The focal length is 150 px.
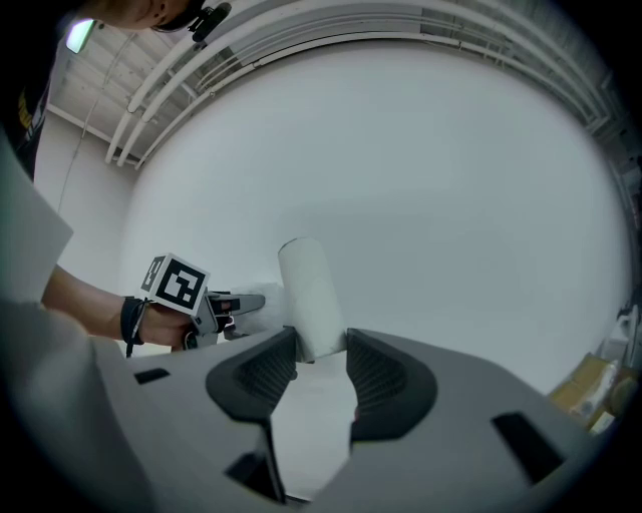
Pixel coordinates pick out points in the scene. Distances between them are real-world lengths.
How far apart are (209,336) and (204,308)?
53mm

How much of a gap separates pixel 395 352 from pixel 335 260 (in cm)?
24.6

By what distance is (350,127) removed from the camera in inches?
13.49

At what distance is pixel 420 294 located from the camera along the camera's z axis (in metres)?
0.257

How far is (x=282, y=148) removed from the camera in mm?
386

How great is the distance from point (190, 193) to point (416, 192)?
0.787 metres

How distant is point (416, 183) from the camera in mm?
284

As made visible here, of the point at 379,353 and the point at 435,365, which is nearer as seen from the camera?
the point at 435,365

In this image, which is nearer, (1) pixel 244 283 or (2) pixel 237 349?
(2) pixel 237 349

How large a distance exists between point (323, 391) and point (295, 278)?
33.7 centimetres

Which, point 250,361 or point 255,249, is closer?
point 250,361

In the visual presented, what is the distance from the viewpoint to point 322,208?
328 mm

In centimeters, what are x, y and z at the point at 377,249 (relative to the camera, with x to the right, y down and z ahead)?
(11.3, -0.7, 28.9)

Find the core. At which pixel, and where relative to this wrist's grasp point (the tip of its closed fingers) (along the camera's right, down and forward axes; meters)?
(305, 296), offset (-0.005, -0.021, 0.006)

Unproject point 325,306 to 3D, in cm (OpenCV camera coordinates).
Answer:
(0.4, 4.0, 11.1)

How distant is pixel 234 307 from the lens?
0.212 metres

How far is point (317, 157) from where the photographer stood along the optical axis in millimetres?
351

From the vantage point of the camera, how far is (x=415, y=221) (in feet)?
0.907
